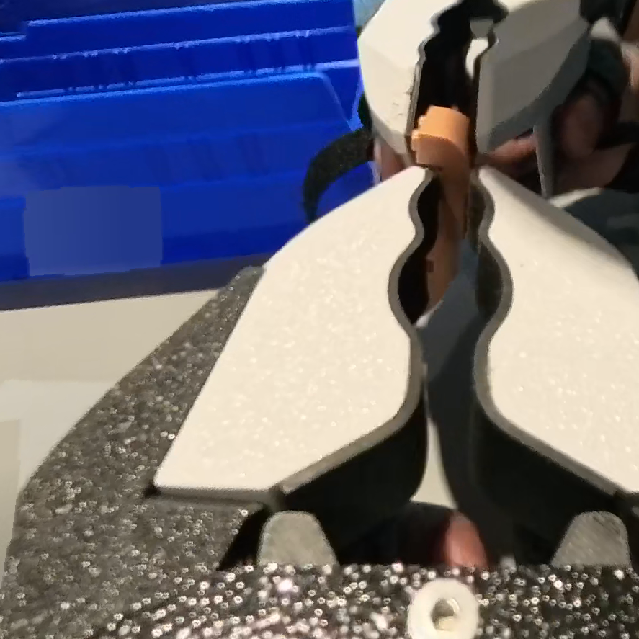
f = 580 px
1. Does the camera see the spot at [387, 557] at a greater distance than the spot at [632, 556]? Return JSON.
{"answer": true}
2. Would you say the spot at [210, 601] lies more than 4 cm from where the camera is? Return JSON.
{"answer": true}
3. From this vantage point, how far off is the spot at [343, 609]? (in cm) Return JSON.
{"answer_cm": 5}
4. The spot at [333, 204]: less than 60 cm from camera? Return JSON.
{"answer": true}
